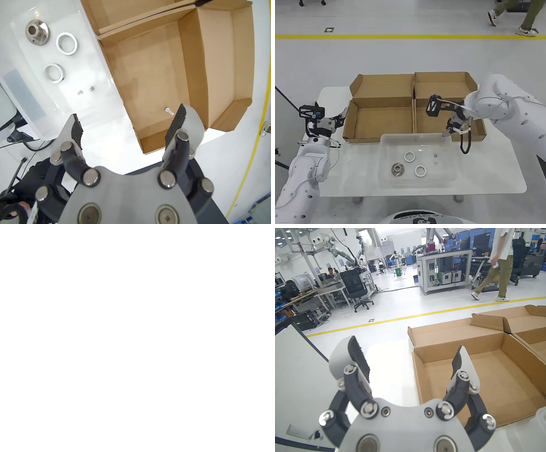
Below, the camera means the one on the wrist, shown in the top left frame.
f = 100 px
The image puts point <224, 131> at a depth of 0.28m.
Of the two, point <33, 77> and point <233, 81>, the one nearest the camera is point <33, 77>.
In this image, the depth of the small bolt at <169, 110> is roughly 0.33m.
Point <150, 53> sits 0.27m from the camera.
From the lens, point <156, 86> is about 0.30m away.
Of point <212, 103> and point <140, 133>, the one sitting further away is point <140, 133>.
